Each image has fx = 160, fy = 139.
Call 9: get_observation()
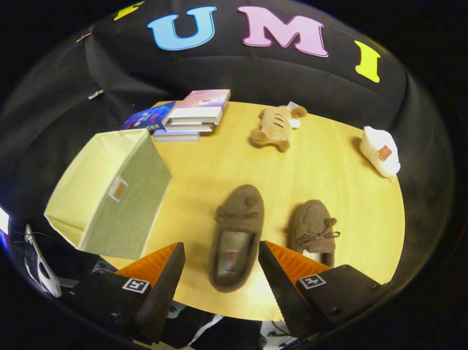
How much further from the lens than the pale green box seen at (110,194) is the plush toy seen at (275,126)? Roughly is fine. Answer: 25 centimeters
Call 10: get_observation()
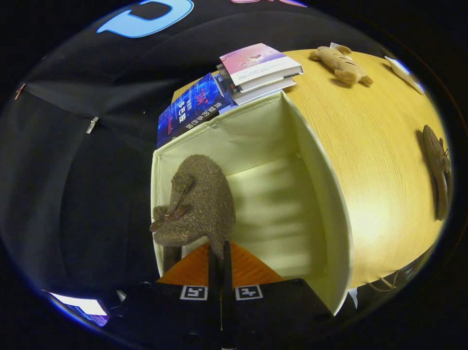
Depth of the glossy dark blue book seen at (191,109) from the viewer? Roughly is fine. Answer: 39 centimeters
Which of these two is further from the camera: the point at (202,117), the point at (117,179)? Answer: the point at (117,179)
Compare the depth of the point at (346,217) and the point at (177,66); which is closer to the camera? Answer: the point at (346,217)
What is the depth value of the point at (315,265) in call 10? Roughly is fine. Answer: 21 centimeters
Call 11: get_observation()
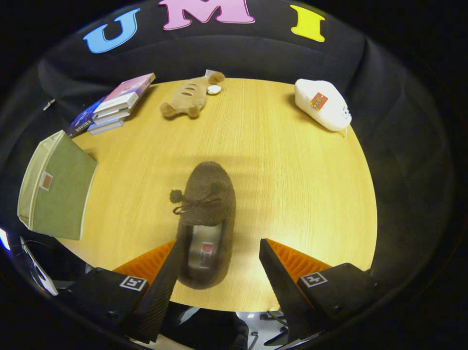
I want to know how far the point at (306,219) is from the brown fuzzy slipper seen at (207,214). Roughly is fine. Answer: 19 centimeters
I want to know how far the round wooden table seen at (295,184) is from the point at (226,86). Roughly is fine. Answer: 47 centimeters
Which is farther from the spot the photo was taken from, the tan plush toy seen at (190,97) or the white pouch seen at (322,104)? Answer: the tan plush toy
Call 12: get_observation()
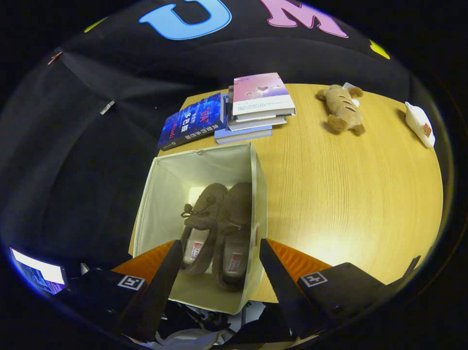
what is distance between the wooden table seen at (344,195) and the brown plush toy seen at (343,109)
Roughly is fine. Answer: 27 centimeters
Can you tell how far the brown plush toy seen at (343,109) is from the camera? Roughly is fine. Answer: 33 centimeters
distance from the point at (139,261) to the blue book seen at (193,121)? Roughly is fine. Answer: 48 centimeters
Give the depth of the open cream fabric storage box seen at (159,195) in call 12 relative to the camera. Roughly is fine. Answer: 28 centimeters
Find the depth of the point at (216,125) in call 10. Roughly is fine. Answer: 18 centimeters
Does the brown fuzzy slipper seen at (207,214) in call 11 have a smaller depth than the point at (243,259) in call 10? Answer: no
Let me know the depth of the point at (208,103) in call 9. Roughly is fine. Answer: 49 centimeters
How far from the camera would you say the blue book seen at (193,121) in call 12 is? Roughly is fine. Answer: 48 centimeters
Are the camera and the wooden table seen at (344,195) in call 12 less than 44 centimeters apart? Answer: yes
